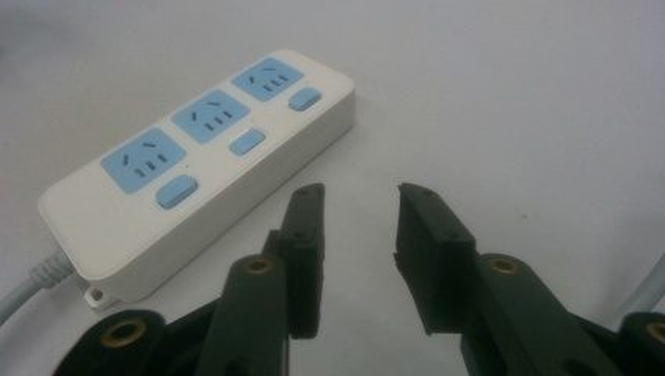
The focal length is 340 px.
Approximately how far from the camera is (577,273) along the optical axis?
15.7cm

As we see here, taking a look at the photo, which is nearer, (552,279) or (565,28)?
(552,279)

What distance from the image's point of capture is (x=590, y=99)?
223mm

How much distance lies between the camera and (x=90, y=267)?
0.457ft

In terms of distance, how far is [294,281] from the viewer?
0.074m

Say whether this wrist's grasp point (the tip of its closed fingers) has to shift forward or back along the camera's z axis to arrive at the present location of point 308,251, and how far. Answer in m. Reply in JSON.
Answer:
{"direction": "back", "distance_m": 0.040}

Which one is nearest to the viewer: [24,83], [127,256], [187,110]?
[127,256]

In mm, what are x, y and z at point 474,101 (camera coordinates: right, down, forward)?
(96, -58, 229)

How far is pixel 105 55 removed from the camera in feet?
0.953

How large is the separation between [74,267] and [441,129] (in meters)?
0.210

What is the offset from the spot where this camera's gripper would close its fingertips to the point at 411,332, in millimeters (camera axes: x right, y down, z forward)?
(25, 56, 33)

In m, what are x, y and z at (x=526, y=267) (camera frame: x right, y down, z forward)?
(0.040, 0.017, 0.071)

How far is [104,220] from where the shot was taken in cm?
15.3

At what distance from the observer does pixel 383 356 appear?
141 mm

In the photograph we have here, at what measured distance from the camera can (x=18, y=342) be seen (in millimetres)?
153

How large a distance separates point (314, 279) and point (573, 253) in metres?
0.149

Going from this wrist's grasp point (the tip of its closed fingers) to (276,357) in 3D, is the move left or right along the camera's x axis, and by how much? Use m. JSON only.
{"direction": "left", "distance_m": 0.017}

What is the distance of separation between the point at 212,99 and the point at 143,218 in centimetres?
8.2

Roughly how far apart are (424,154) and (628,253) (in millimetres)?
109

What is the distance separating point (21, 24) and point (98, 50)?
11.1 centimetres

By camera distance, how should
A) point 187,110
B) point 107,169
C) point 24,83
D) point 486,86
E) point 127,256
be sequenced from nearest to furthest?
point 127,256 < point 107,169 < point 187,110 < point 486,86 < point 24,83

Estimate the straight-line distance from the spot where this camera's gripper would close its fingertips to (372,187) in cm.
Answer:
8.1

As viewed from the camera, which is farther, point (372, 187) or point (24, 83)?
point (24, 83)

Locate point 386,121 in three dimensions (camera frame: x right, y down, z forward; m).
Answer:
(0.036, -0.043, 0.222)

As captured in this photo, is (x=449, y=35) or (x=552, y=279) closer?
(x=552, y=279)

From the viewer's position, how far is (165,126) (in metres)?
0.188

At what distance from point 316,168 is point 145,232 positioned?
95 millimetres
